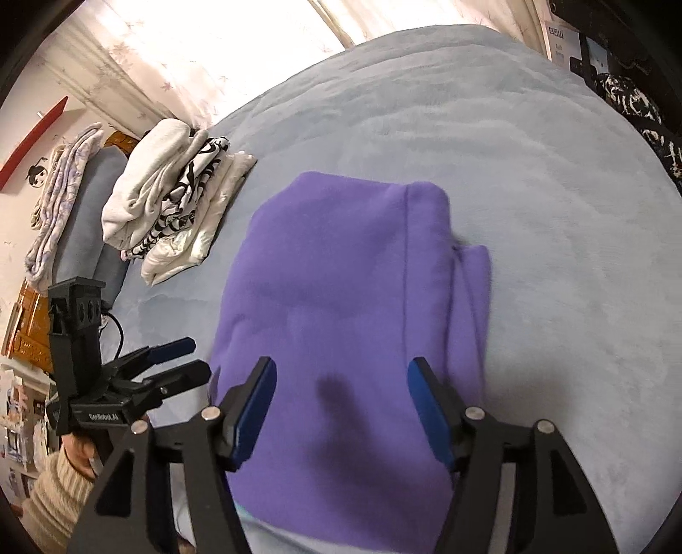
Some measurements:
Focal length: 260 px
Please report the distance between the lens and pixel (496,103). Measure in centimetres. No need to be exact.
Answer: 27 cm.
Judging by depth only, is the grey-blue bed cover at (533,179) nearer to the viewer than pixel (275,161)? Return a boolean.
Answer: True
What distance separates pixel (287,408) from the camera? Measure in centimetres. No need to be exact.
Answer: 15 cm.
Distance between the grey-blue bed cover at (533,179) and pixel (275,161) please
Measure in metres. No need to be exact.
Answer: 0.46 m.
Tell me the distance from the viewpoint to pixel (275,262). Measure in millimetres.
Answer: 193 mm.
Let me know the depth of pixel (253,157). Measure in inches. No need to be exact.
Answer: 21 in.
